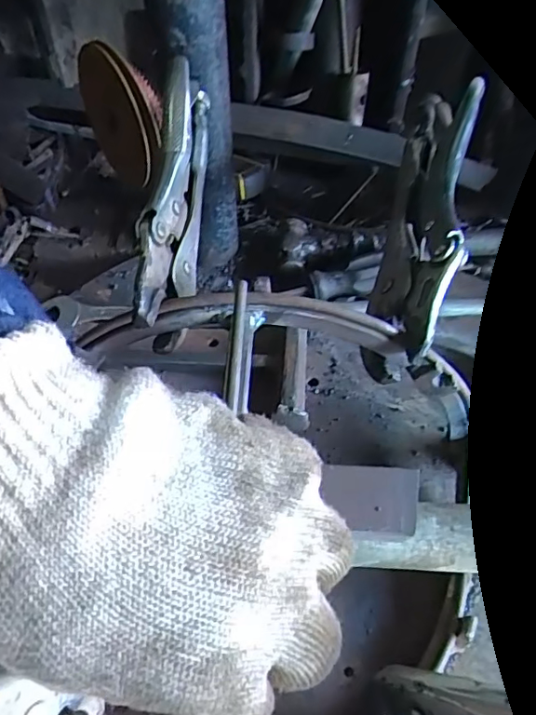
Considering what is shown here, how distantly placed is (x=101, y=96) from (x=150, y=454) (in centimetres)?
36.1

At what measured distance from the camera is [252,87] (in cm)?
62.4

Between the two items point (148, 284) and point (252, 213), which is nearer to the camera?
point (148, 284)

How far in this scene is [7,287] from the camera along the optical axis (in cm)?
17.8

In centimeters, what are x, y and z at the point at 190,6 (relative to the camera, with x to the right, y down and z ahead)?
(-4.8, -21.6, 34.9)

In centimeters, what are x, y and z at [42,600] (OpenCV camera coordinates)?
(-5.2, 5.6, 13.1)

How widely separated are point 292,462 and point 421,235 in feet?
0.672

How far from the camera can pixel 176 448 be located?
0.156 metres

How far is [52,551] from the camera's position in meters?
0.132

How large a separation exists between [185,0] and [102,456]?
317 millimetres

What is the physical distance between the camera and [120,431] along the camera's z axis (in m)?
0.148

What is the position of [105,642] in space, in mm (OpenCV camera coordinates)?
(-38, 66, 132)

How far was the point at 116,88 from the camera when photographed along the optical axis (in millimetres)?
395

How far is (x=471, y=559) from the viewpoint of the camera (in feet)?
0.886

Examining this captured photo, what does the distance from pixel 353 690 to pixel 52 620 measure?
7.42 inches

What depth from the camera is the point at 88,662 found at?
13.3cm

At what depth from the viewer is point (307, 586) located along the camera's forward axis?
6.22 inches

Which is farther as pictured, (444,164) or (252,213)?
(252,213)

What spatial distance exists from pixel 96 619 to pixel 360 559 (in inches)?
6.68

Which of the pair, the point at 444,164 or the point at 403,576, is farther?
the point at 444,164

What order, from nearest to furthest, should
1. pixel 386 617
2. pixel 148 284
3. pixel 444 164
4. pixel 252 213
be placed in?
1. pixel 148 284
2. pixel 386 617
3. pixel 444 164
4. pixel 252 213

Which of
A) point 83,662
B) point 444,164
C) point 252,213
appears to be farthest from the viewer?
point 252,213

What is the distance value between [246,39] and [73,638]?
0.584 metres
